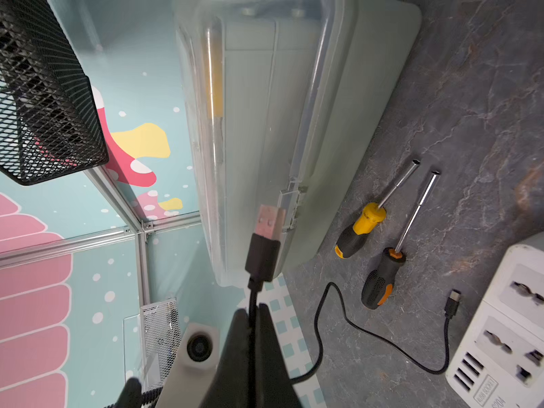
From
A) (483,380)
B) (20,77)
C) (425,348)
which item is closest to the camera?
(20,77)

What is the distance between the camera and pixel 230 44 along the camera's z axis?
0.574 feet

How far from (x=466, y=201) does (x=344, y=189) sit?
14.7 cm

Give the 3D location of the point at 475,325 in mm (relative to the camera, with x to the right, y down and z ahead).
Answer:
(169, 95, 213)

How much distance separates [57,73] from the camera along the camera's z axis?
0.534 ft

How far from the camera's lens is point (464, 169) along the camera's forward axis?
0.224m

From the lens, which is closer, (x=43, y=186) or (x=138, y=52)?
(x=138, y=52)

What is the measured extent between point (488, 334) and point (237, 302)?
63.0cm

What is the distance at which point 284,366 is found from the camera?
6.7cm

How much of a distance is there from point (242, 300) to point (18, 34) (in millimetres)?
726

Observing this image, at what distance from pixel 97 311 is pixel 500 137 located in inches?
34.83

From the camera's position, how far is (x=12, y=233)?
0.552 m

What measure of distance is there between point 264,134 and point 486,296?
0.228m

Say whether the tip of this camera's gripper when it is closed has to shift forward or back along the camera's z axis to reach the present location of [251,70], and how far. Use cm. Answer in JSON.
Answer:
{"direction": "forward", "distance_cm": 9.9}

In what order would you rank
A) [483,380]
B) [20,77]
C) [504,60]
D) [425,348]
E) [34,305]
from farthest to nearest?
[34,305], [425,348], [483,380], [504,60], [20,77]

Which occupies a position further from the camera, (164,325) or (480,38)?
(164,325)

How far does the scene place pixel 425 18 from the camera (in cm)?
22.6

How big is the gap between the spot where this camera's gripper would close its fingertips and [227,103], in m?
0.178

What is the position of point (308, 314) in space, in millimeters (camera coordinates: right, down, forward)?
(89, 265, 607)

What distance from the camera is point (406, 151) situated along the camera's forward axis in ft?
0.888

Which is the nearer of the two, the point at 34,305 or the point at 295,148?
the point at 295,148

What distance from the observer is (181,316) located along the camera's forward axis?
0.676 m

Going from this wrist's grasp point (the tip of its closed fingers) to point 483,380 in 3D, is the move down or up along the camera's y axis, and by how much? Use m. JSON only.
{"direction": "down", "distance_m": 0.091}

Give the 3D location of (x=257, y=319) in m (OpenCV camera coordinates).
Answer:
(-0.006, 0.039, 0.085)

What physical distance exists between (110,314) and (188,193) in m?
0.399

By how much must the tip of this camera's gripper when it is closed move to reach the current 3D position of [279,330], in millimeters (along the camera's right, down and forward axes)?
(30, 319, 630)

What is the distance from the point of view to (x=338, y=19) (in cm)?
17.6
